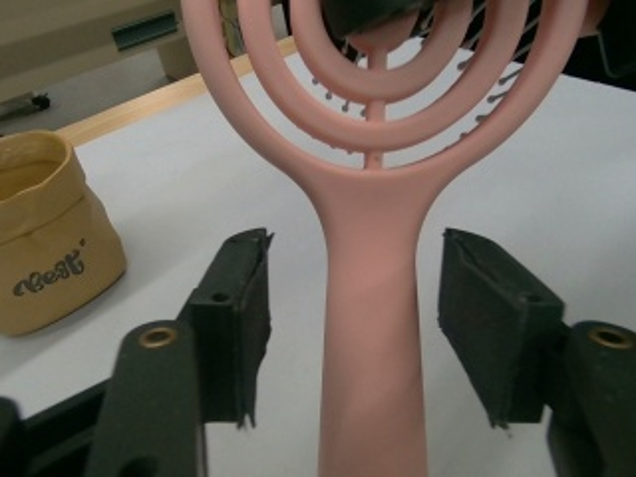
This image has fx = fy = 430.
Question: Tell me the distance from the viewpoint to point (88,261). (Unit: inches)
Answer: 8.7 in

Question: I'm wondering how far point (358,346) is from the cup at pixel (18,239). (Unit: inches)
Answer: 6.9 in

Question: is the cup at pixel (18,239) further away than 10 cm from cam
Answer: Yep

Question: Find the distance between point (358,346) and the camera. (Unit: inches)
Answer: 3.9 in

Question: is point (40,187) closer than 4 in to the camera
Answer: Nope

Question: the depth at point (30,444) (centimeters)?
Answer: 5.9 cm

